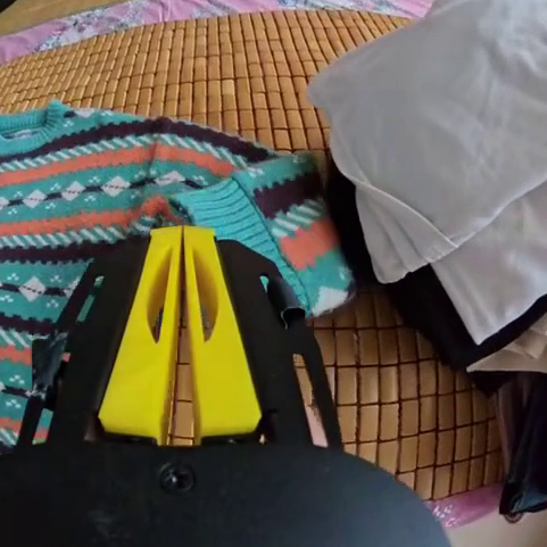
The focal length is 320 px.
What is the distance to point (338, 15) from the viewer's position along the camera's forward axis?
1.980ft

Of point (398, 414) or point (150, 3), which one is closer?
point (398, 414)

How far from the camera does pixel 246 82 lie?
0.510 m

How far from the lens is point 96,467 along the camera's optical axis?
44 mm

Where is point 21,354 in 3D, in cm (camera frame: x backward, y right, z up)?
(-32.7, -32.2, -12.1)

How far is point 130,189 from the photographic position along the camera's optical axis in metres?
0.407

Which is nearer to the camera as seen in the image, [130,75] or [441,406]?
[441,406]

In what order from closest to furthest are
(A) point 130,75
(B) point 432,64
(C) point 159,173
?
(B) point 432,64, (C) point 159,173, (A) point 130,75

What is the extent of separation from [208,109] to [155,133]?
0.109 m

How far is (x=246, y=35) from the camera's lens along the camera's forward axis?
22.15 inches

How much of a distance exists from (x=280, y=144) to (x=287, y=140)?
15 millimetres

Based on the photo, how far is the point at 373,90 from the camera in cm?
26.9

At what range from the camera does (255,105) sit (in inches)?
19.38

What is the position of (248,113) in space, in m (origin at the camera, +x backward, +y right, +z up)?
(-0.486, -0.031, 0.262)

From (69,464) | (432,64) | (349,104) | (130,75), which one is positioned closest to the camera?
(69,464)

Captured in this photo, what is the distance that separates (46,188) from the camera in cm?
40.2

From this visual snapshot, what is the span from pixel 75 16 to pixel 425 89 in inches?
39.15

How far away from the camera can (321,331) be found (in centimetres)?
37.8

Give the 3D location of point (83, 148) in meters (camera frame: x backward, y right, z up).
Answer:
(-0.430, -0.306, 0.205)

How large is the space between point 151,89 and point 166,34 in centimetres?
20.3

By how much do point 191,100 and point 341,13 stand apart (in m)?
0.463

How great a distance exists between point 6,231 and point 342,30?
78.4 cm

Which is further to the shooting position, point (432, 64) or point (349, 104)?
point (349, 104)
